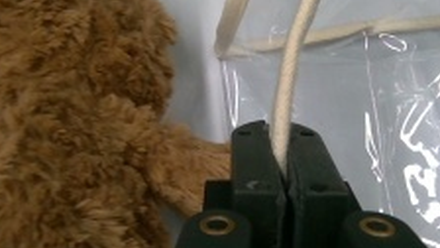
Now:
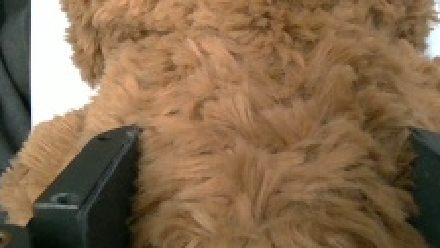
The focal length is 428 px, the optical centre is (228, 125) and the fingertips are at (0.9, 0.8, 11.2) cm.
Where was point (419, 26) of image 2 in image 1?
[137, 87]
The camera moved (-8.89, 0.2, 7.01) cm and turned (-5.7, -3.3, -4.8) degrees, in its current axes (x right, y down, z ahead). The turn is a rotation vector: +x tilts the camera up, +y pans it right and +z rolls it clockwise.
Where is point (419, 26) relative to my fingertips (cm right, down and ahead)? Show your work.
Same point in image 1: (137, 87)
Lens distortion: small
Corrected for the turn = (137, 87) rotated by (5.7, 3.3, 4.8) degrees = (167, 38)
Shift in x = 167 − 419 = -252 px
Pixels from centre = 167 − 228 = -61 px
Depth = (focal length × move right − pixels from centre × move ahead) / shift = (428 × (-8.89) − (-61) × 7.01) / (-252) = (-3804.92 − (-427.61)) / (-252) = -3377.31 / (-252) = 13.4 cm
Right of the camera = (x − centre x) × depth / focal length = (419 − 228) × 13.4 / 428 = 6.0 cm
Down from the camera = (y − centre y) × depth / focal length = (26 − 125) × 13.4 / 428 = -3.1 cm
Offset = (right, down, depth) − fingertips = (6.0, -3.1, 13.4) − (0.9, 0.8, 11.2) = (5.1, -3.9, 2.2) cm
Between the fingers? no
